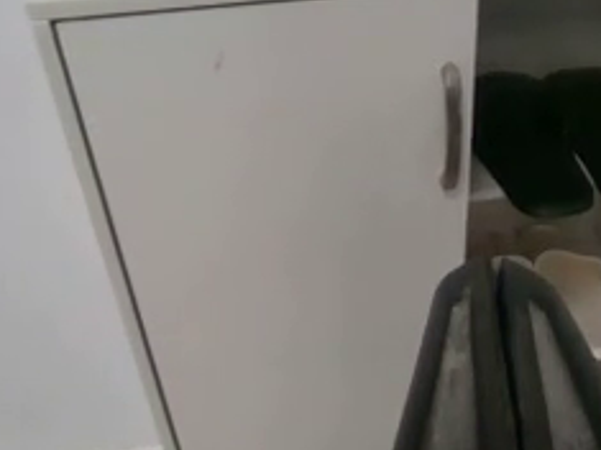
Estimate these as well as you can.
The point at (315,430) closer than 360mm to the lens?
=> Nope.
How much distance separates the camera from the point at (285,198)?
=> It's about 512mm away.
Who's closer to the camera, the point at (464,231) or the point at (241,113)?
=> The point at (241,113).
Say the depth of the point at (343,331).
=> 584mm from the camera.
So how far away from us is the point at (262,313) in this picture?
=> The depth is 560mm.
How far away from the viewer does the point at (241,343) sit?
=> Close to 572mm.
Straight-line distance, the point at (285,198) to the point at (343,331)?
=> Straight line: 121mm.
